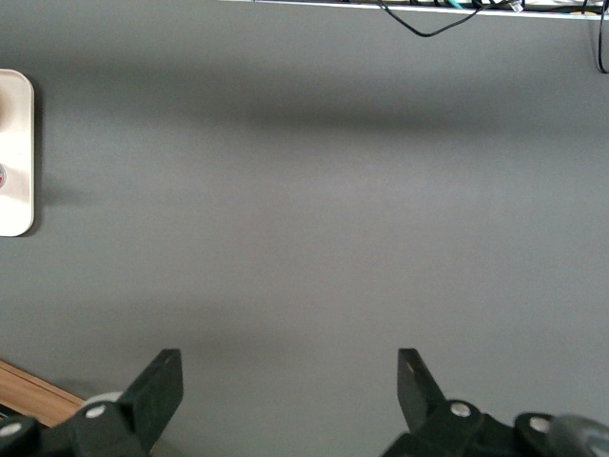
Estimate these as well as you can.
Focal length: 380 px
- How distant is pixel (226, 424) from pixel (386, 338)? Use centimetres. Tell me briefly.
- In the real scene, pixel (386, 338) and pixel (226, 424) are separated by 31 centimetres, point to point.
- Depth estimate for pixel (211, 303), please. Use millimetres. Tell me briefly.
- In camera coordinates, pixel (211, 303) has a depth of 614 millimetres.
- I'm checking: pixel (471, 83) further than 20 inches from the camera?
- yes
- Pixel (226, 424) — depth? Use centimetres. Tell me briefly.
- The camera is separated from pixel (226, 424) by 64 centimetres.
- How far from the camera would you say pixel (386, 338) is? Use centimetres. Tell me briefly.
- The estimated depth of pixel (386, 338) from the camera is 63 centimetres.
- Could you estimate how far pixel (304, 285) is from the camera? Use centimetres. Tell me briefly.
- Relative to the camera, pixel (304, 285) sits at a depth of 62 centimetres.
